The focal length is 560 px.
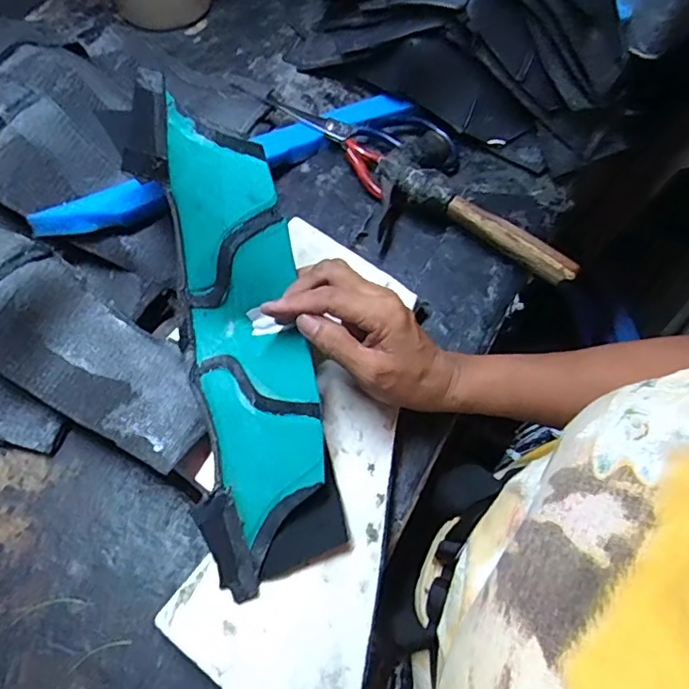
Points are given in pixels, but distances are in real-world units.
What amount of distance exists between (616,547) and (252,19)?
65.5 centimetres

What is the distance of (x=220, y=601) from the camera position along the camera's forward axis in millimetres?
348

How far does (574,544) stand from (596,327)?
72.3 centimetres

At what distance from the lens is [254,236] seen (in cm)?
37.7

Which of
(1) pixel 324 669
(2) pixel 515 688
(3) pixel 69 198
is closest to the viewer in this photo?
(2) pixel 515 688

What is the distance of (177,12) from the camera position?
618mm

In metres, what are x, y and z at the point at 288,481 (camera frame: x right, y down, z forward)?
(-0.036, 0.087, 0.358)

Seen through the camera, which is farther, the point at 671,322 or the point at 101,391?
the point at 671,322

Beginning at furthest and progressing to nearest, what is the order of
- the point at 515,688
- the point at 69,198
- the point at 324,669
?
the point at 69,198, the point at 324,669, the point at 515,688

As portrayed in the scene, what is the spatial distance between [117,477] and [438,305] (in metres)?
0.28

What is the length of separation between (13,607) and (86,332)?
18.6 centimetres

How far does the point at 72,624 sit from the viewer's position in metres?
0.36

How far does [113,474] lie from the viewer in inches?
15.98

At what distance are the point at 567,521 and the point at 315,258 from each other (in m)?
0.30

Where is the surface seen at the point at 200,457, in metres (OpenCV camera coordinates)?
(-0.100, 0.079, 0.392)

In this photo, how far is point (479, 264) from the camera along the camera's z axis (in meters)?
0.50

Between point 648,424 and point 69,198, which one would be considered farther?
point 69,198

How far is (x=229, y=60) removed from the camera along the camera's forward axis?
2.004 feet

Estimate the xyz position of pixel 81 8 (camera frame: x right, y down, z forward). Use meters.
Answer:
(-0.301, -0.383, 0.641)

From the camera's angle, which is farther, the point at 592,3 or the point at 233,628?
the point at 592,3

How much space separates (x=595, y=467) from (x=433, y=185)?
30.1 centimetres

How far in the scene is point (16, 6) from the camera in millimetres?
672

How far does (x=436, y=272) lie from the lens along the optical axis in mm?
496
